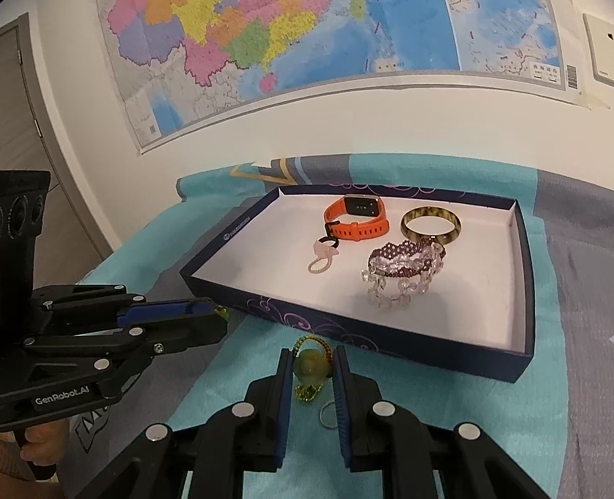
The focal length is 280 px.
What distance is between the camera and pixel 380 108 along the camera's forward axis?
0.327 m

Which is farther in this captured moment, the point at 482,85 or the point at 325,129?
the point at 325,129

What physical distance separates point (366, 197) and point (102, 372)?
0.279 metres

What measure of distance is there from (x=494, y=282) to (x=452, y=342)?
3.79 inches

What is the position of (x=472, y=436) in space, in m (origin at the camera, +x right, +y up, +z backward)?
(0.046, -0.049, -0.054)

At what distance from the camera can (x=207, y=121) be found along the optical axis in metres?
0.486

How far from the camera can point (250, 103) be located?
418 mm

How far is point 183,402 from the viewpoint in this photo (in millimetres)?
170

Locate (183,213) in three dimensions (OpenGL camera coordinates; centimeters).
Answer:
(-23.6, 7.5, -50.4)

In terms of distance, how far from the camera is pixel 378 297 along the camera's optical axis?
0.667ft

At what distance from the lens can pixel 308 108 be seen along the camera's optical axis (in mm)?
379

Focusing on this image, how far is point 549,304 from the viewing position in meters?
0.152

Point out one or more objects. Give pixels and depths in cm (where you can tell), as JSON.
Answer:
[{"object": "wall map", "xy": [309, 40]}, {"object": "ring", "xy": [328, 417]}, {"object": "round amber-green bead", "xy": [309, 367], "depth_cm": 11.1}]

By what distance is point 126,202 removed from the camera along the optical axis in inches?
35.88

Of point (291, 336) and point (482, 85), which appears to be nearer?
point (291, 336)

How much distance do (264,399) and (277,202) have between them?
0.315 meters

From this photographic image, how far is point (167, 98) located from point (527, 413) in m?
0.723

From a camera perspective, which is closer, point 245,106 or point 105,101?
point 245,106
